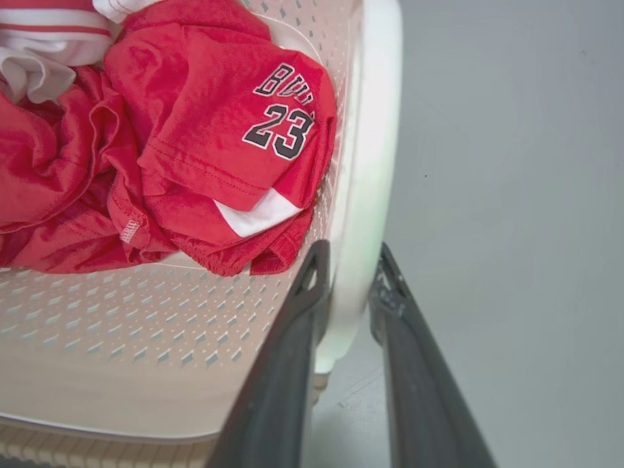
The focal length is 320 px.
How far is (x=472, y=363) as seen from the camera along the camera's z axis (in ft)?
1.034

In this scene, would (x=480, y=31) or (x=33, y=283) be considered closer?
(x=33, y=283)

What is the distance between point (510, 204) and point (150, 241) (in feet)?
1.067

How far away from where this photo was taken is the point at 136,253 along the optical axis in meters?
0.242

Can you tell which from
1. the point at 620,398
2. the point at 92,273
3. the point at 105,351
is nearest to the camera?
the point at 105,351

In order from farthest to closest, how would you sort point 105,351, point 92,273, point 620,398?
point 620,398 > point 92,273 > point 105,351

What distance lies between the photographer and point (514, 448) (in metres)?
0.311

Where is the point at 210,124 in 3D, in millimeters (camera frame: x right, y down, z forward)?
(-60, -66, 199)

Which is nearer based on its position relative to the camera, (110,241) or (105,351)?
(105,351)

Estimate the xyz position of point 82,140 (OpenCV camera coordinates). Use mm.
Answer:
(-138, -56, 204)

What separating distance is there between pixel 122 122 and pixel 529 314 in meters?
0.384

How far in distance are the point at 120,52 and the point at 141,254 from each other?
13.1 centimetres

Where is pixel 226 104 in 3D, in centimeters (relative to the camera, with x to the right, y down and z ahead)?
(-5.2, -7.9, 20.1)

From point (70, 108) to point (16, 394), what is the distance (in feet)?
0.518

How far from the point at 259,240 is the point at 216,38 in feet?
0.428

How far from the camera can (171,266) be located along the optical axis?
0.817 feet

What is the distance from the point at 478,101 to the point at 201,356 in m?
0.336

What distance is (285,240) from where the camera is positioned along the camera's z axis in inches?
8.77

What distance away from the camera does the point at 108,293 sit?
217 mm

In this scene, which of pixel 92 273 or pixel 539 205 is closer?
pixel 92 273

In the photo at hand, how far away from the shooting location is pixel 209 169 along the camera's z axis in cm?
19.6

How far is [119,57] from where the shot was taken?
0.209 m

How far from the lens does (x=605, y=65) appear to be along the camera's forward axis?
30.0 centimetres
